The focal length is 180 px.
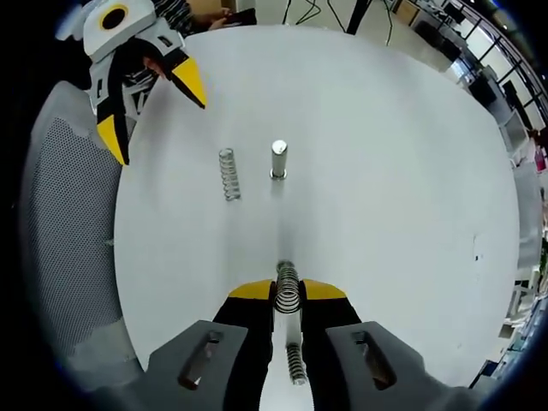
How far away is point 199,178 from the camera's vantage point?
176 mm

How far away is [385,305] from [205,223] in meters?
0.215

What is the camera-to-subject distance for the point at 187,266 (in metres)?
0.158

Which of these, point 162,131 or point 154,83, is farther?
point 154,83

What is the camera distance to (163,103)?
0.646ft

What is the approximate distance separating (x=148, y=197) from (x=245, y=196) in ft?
0.391

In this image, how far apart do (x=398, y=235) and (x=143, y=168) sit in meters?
0.315

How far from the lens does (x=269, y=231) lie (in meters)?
0.168

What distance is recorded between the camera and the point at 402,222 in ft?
0.574

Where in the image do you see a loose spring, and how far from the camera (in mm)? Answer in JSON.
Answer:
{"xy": [229, 174], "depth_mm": 177}

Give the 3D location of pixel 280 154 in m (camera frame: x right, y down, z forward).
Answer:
(0.000, -0.034, 0.124)

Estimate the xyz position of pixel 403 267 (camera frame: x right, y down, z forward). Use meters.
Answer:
(0.141, 0.074, 0.165)

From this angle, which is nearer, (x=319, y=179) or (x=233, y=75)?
(x=319, y=179)

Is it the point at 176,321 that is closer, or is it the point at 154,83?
the point at 176,321

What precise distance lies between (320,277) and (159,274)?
0.559ft

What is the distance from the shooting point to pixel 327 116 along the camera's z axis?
0.644 feet

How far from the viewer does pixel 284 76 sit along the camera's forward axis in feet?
0.682

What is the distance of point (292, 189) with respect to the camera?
0.580ft
